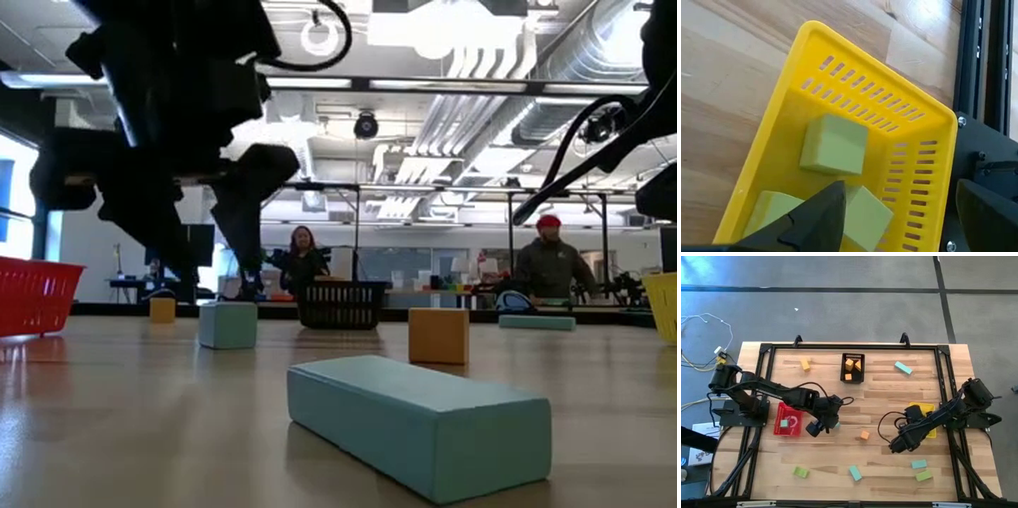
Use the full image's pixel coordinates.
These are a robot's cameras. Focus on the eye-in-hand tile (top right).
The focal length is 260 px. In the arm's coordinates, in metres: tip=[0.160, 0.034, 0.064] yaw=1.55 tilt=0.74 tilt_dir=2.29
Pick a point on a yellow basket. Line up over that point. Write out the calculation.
Yellow basket: at (857, 105)
Spot straight below the gripper: (822, 185)
Offset right in the image ≈ 0.013 m
Offset up in the image ≈ 0.052 m
Image right, in the arm's axes = (cos(yaw), sin(yaw)) = (cos(1.55), sin(1.55)) = (0.021, 1.000)
Image up, in the arm's axes = (-sin(yaw), cos(yaw)) = (-1.000, 0.021)
Move = offset right × image right + offset up × image up = 0.013 × (0.021, 1.000) + 0.052 × (-1.000, 0.021) = (-0.052, 0.014) m
Target = tip + move = (0.160, 0.034) + (-0.052, 0.014) = (0.108, 0.048) m
Distance to move = √((-0.052)² + 0.014²) = 0.054 m
Lined up to begin with (within 0.02 m)? 0.054 ≥ 0.02, so no
